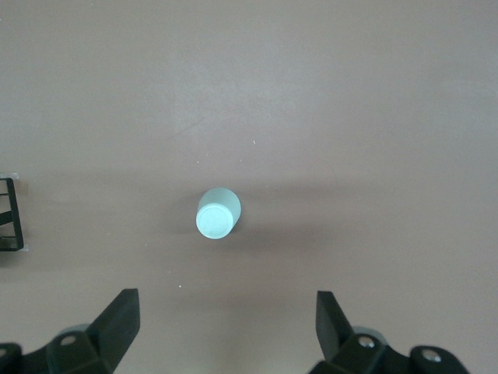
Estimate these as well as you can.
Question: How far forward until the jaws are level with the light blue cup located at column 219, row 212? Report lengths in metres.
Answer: About 0.29 m.

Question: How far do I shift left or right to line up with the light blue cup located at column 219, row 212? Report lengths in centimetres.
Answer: 3 cm left.

